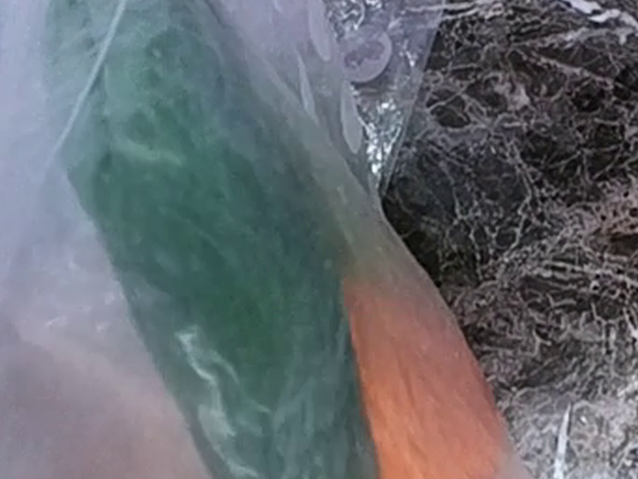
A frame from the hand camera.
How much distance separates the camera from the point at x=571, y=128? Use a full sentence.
In camera coordinates, the point at x=571, y=128 has a depth of 23.3 centimeters.
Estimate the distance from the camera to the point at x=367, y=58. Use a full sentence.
Measured from the camera, the point at x=367, y=58 is 26.7 centimeters away.
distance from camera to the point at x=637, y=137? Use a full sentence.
The camera's distance to the point at x=637, y=137 comes out to 22.2 centimeters.
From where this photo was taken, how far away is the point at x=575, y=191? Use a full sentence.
Relative to the camera, the point at x=575, y=191 sits at a depth of 23.2 centimeters.
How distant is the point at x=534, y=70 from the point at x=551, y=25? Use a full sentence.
The point at x=551, y=25 and the point at x=534, y=70 are 2.0 centimeters apart.
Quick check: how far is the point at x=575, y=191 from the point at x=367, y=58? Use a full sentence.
Between the point at x=575, y=191 and the point at x=367, y=58, the distance is 10.3 centimeters.
